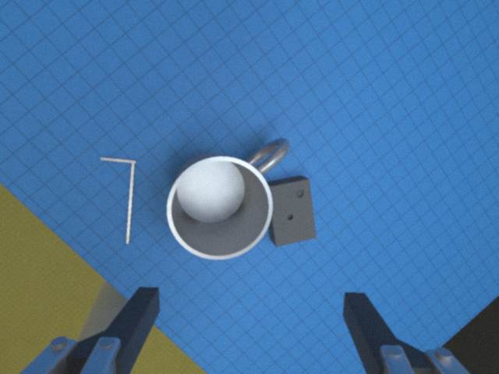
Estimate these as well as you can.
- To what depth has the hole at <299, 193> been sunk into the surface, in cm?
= 0.4
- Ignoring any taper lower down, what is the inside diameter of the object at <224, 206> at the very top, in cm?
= 7.7
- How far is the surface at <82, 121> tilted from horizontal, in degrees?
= 0
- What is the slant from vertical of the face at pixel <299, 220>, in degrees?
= 90
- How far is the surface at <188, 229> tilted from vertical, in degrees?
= 3
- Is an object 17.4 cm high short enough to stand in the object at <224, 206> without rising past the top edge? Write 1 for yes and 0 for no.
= 0
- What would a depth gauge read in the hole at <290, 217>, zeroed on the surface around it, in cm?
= 0.6
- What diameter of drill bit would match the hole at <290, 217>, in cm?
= 0.6
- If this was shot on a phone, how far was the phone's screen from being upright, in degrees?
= 74
